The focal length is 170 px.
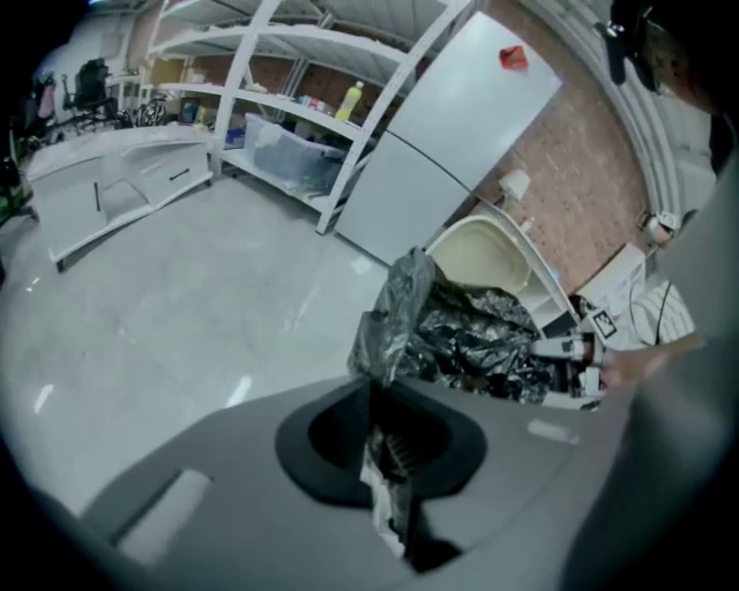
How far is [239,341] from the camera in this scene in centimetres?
50.6

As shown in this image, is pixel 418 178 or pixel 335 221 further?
pixel 335 221

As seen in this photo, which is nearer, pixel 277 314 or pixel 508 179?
pixel 277 314

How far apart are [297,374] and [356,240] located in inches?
32.53

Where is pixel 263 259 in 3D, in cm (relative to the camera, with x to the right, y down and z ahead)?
(-50.0, -15.8, 73.7)

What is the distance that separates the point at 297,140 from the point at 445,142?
0.673m

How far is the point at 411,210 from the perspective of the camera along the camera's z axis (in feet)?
2.910

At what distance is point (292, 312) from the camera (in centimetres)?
67.0

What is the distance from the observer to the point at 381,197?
873mm

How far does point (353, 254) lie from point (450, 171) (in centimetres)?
71.6

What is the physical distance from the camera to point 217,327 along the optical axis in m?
0.486

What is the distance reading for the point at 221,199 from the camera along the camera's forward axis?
2.591ft

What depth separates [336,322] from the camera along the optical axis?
74.0 centimetres

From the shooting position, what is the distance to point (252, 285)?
0.640 meters

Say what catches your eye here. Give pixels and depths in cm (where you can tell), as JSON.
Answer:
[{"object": "white fridge", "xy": [450, 140], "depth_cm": 61.4}, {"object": "bag", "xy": [462, 335]}, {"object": "low white cabinet", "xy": [104, 185]}]

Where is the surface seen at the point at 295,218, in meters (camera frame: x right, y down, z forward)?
(-0.480, -0.472, 1.012)

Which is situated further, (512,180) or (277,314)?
(512,180)

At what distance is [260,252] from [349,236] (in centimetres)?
53.1
